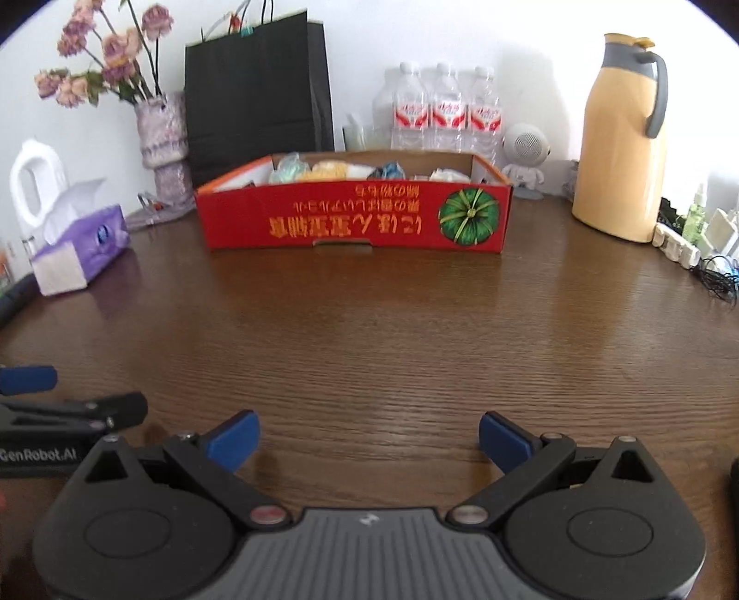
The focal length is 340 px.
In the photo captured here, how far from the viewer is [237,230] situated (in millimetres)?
332

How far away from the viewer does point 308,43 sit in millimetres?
372

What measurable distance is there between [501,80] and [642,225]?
1.116 feet

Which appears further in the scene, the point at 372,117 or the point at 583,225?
the point at 372,117

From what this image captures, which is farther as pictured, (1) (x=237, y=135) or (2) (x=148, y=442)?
(1) (x=237, y=135)

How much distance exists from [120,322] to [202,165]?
40.3 cm

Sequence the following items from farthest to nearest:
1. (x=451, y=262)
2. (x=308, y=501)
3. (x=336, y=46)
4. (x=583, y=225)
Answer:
(x=336, y=46), (x=583, y=225), (x=451, y=262), (x=308, y=501)

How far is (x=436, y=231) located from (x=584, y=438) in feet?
0.746

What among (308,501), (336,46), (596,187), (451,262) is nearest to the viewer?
(308,501)

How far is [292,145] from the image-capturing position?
477 millimetres

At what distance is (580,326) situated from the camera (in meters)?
0.221

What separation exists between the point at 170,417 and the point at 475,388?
0.172 meters

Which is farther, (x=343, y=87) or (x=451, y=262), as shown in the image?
(x=343, y=87)

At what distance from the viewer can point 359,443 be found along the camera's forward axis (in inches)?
6.14

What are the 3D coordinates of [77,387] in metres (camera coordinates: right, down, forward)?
(-0.218, 0.040, 0.183)

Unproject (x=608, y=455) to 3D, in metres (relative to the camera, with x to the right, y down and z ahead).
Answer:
(0.060, 0.031, 0.068)

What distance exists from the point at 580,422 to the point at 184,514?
181mm

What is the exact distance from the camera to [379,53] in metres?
0.451

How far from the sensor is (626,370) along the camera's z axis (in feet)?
0.595

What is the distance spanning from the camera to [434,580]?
0.040 m

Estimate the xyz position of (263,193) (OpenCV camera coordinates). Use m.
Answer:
(-0.104, -0.135, 0.302)

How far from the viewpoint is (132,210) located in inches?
27.25

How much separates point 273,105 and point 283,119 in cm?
3.0
